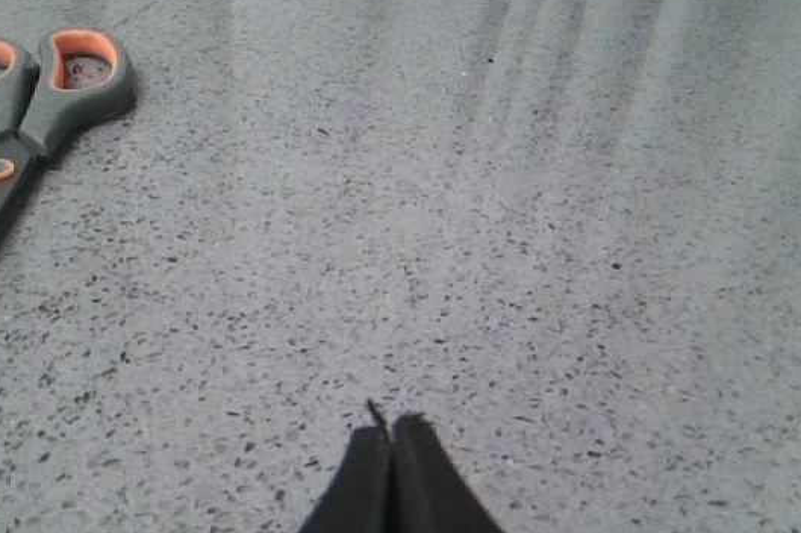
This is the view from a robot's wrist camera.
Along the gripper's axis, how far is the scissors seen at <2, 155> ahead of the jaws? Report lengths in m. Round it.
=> 0.15 meters
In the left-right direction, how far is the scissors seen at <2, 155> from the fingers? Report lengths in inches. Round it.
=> left by 5 inches
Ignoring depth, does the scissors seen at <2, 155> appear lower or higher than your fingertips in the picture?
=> higher
